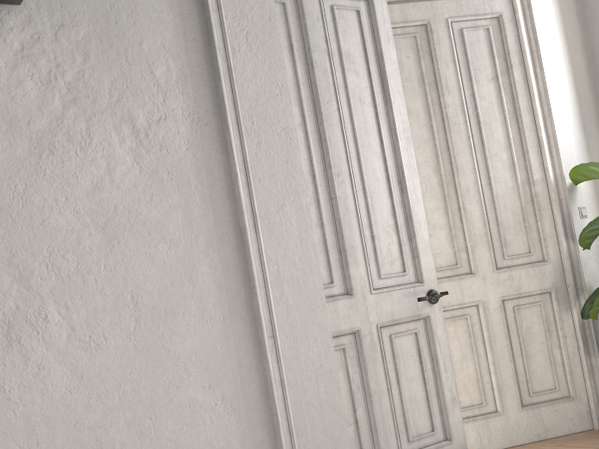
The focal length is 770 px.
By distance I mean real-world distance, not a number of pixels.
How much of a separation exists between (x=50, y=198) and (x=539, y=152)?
311cm

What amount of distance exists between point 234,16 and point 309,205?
98cm

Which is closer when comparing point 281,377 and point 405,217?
point 281,377

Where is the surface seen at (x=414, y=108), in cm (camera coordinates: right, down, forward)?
(71, -72, 477)

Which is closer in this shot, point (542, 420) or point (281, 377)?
point (281, 377)

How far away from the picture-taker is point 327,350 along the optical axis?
3.67m

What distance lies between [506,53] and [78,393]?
134 inches

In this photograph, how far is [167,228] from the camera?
3.32m

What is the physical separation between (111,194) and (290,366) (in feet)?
3.72

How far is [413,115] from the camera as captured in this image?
476 cm

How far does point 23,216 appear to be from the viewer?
298 centimetres

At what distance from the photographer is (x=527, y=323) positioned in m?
4.72

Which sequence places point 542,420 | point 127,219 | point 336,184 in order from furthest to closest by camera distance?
point 542,420, point 336,184, point 127,219

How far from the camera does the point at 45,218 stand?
3030mm

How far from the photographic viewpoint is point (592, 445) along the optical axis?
4.30m

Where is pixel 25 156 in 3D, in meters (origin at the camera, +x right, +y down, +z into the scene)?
(-1.08, -0.27, 3.03)

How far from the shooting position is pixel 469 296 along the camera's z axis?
183 inches

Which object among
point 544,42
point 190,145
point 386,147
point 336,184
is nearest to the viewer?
point 190,145

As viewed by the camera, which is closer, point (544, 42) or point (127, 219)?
point (127, 219)

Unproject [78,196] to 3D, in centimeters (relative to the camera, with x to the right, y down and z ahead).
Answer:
(-90, -11, 312)

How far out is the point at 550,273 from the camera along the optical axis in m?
4.76

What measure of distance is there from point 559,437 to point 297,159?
7.96 ft

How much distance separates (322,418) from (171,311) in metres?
0.91
